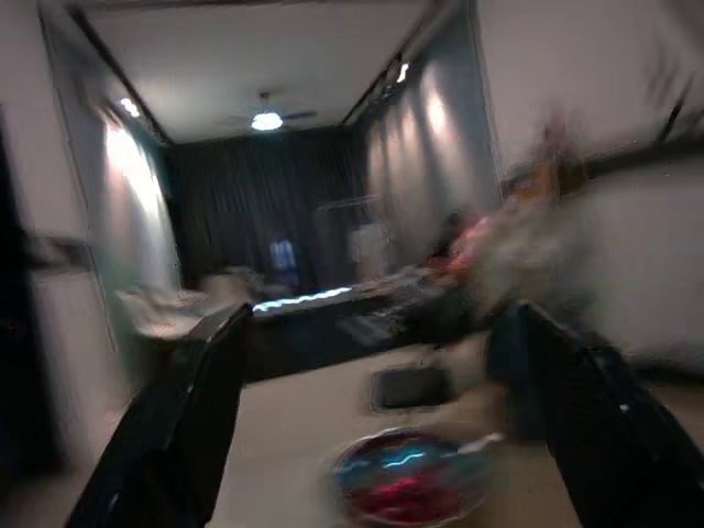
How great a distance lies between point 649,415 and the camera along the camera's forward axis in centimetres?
6.9

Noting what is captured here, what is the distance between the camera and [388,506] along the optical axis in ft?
1.416

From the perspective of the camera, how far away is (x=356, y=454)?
51.2 cm

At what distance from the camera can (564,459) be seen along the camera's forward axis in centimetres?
8.6

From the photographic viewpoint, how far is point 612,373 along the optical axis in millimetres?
75

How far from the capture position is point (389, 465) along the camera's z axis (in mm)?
489

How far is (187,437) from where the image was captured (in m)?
0.070
